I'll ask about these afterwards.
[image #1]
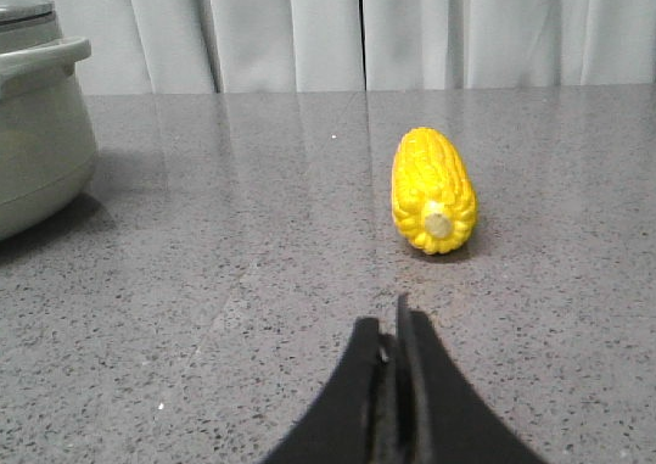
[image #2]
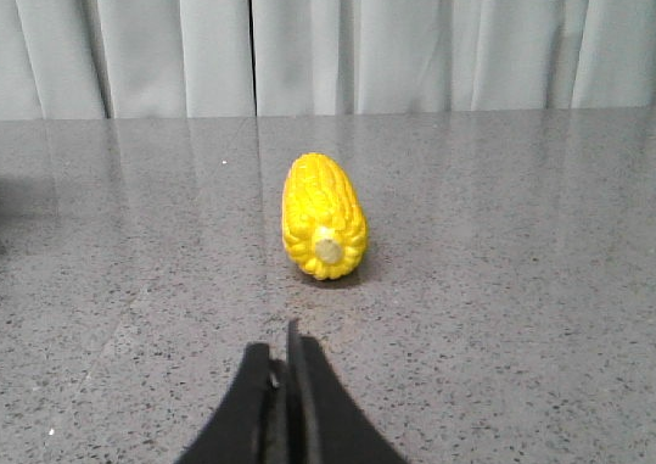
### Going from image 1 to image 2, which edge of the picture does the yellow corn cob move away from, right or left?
right

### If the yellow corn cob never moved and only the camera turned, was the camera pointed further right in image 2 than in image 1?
yes

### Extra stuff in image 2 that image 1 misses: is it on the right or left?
right

